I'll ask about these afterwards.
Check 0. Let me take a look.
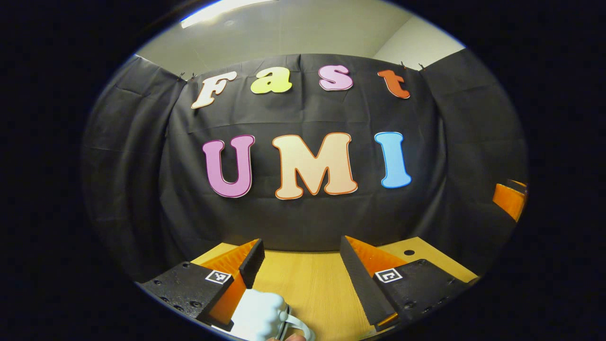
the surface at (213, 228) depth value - 653 millimeters.
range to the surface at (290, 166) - 616 millimeters.
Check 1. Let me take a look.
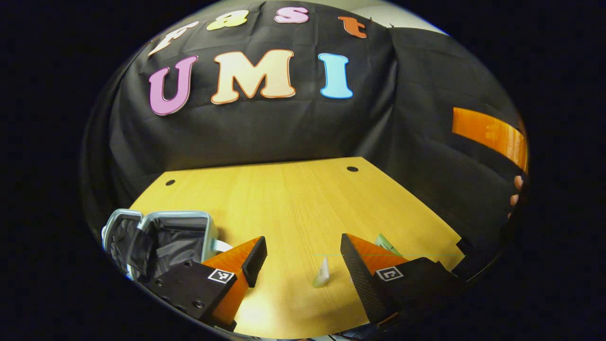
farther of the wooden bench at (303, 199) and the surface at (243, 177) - The surface at (243, 177).
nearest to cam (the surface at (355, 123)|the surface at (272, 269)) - The surface at (272, 269).
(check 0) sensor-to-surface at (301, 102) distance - 647 millimeters.
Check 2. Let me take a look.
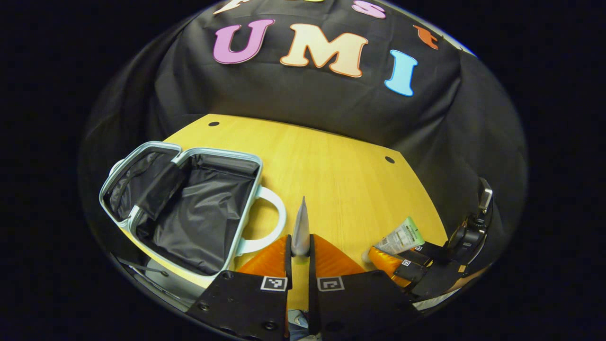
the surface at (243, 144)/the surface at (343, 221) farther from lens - The surface at (243, 144).
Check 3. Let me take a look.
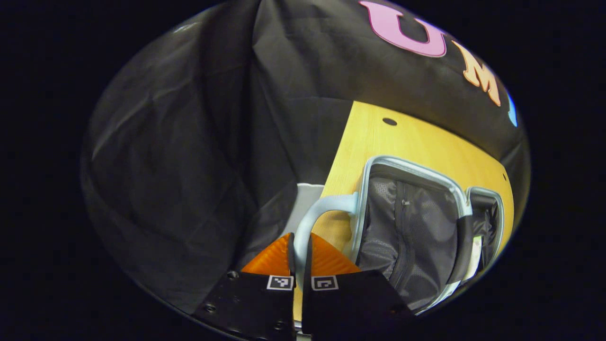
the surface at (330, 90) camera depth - 524 millimeters.
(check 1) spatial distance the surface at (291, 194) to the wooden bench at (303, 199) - 44 millimeters.
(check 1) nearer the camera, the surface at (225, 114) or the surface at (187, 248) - The surface at (187, 248).
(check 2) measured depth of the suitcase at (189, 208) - 255 millimeters.
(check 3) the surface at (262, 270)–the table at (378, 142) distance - 386 millimeters.
